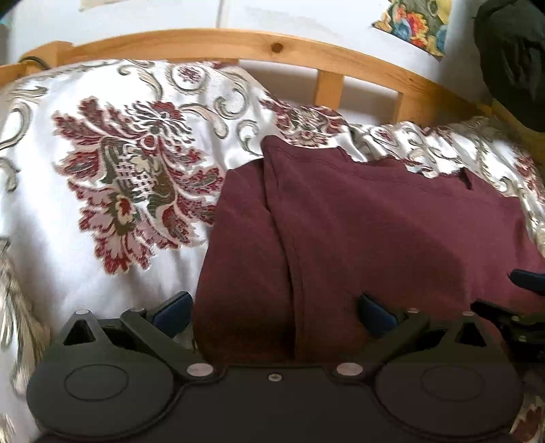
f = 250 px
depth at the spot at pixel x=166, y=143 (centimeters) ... 21
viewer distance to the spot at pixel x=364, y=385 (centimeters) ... 5
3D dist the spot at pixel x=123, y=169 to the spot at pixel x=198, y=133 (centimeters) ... 11
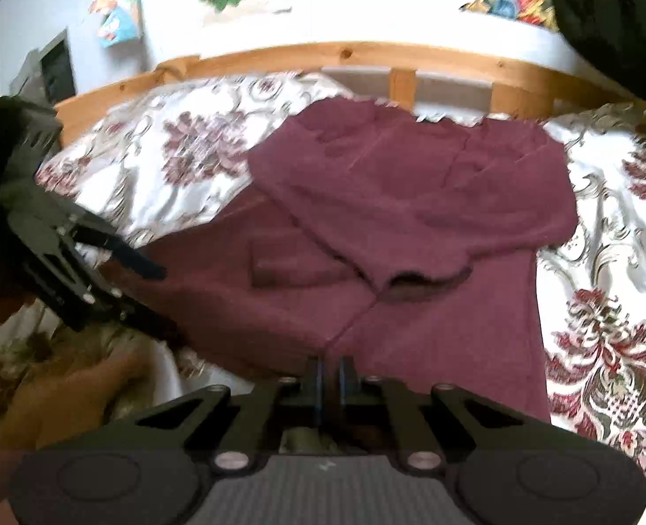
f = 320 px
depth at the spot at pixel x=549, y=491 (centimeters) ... 4
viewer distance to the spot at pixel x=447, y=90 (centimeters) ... 53
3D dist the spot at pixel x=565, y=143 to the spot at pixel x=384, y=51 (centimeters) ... 35
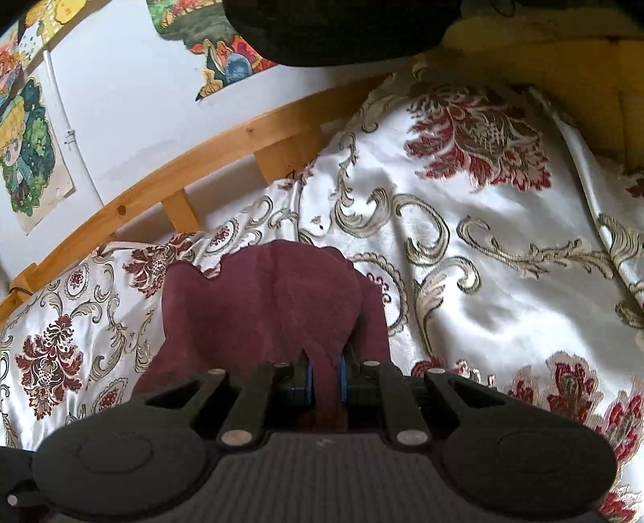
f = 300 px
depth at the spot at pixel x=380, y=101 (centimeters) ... 33
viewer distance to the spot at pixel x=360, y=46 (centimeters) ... 22
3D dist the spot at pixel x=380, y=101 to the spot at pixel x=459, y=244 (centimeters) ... 24
